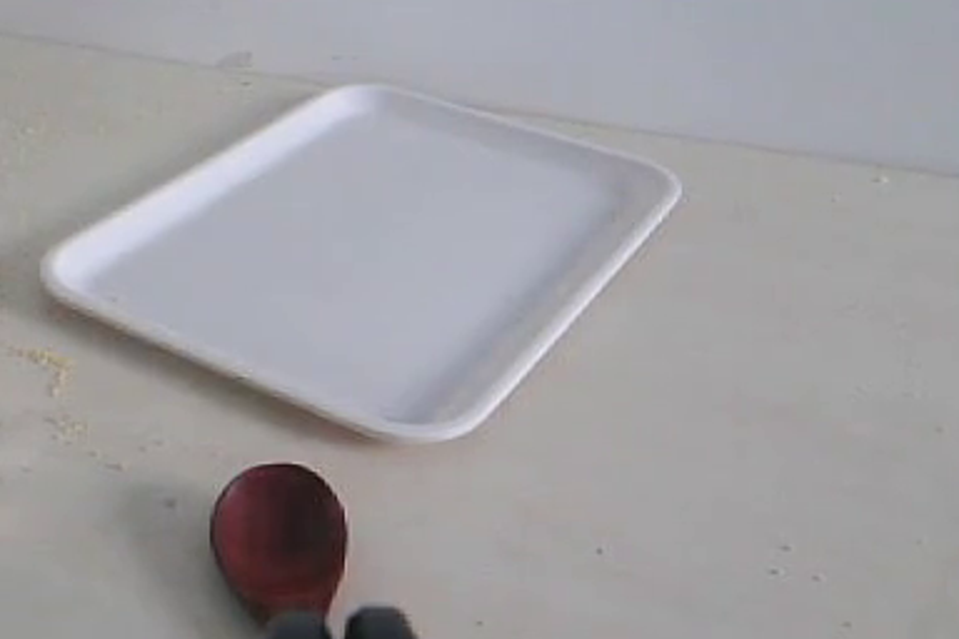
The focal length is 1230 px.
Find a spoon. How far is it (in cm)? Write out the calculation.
Pixel: (278, 532)
Edge pixels: (215, 553), (345, 530)
Size in pixels = √((345 - 215)² + (553 - 530)²) = 132 px
Physical size ≈ 4.0 cm
Depth = focal length · physical size / size in pixels = 1230 · 4.0 / 132 = 37.3 cm
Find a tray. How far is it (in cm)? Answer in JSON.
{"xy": [378, 260], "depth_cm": 53.2}
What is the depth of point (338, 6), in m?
0.667
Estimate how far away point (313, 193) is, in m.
0.581
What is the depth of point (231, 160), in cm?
58.4
